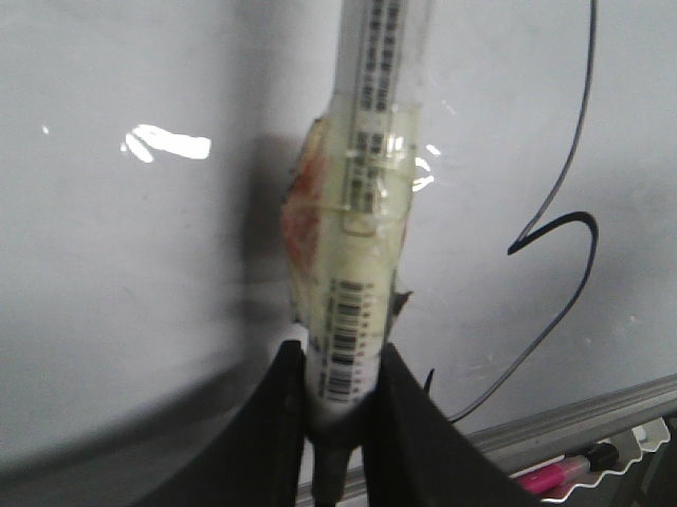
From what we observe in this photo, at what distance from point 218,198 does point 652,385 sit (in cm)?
24.5

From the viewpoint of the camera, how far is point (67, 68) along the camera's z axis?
94mm

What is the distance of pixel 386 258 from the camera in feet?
0.31

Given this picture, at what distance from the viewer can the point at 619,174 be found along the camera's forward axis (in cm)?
19.2

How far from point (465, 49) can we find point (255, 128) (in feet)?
0.21

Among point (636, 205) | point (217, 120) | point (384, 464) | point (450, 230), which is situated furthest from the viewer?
point (636, 205)

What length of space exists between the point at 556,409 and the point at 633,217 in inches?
3.27

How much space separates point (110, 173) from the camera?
10.2 cm

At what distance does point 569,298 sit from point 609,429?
0.258 feet

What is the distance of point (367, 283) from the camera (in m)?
0.10

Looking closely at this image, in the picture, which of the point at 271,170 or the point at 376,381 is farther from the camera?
the point at 271,170

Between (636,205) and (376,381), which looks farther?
(636,205)

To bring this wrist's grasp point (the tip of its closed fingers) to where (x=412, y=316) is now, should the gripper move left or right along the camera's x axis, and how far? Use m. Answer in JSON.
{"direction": "right", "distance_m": 0.022}

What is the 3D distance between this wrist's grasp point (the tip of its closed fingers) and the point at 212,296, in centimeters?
3.4

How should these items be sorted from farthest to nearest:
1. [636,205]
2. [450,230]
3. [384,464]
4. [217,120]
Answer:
[636,205] → [450,230] → [217,120] → [384,464]

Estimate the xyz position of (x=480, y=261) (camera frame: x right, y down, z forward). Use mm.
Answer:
(45, 9, 166)

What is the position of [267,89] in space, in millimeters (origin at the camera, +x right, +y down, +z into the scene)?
(-15, -31, 112)

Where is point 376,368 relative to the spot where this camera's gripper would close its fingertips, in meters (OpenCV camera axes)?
(0.007, -0.008, -0.020)

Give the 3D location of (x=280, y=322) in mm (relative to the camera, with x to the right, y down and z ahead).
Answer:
(-15, 23, 131)

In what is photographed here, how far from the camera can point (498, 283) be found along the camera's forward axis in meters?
0.17

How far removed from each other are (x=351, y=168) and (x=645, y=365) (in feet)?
0.74

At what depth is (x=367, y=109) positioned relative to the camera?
0.09 metres

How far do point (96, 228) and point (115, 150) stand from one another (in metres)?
0.02

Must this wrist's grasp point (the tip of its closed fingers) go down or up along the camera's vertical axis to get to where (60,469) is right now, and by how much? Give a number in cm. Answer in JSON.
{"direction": "down", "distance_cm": 1.8}

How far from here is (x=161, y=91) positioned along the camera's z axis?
4.02 inches

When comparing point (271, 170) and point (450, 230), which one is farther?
point (450, 230)

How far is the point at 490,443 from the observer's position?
0.630 feet
